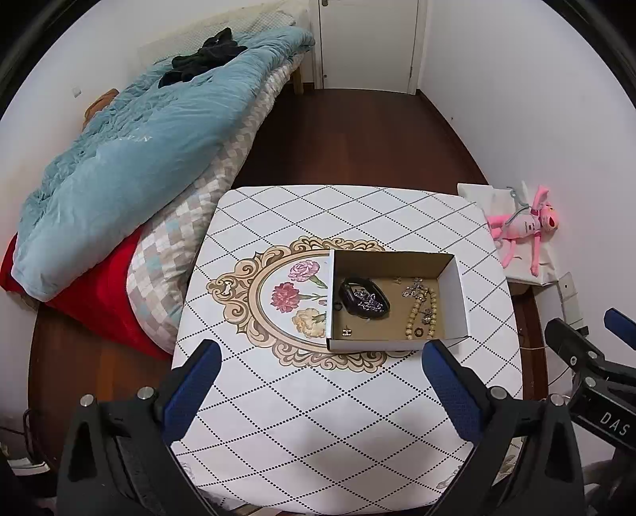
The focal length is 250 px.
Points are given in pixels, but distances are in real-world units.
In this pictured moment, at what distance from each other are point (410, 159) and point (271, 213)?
1.057m

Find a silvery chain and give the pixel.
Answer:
[364,302]

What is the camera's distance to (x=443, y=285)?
330 millimetres

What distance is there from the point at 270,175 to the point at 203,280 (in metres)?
0.899

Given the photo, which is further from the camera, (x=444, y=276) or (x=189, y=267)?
(x=189, y=267)

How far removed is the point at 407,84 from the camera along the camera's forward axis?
1.592 m

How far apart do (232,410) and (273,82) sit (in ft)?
3.883

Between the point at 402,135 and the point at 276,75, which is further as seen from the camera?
the point at 402,135

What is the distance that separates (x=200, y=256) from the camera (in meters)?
0.393

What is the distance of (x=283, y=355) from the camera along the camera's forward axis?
311 millimetres

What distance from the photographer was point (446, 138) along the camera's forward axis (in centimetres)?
129.9

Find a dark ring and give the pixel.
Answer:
(418,332)

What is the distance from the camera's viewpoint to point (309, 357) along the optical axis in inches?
12.15

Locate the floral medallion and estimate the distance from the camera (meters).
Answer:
(286, 298), 0.352 meters

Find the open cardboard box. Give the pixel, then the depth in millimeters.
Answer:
(453, 286), 296 millimeters

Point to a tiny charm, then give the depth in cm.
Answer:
(347, 330), 32.2 cm

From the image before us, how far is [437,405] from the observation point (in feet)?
0.869

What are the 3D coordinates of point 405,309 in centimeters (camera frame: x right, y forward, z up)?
(12.3, 33.4, -5.7)

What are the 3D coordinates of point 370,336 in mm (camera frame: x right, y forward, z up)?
(67, 318, -91)

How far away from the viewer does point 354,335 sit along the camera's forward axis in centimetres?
31.9

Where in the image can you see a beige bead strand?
(433, 305)

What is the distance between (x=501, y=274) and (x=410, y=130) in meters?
1.362

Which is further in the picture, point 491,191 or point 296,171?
point 296,171
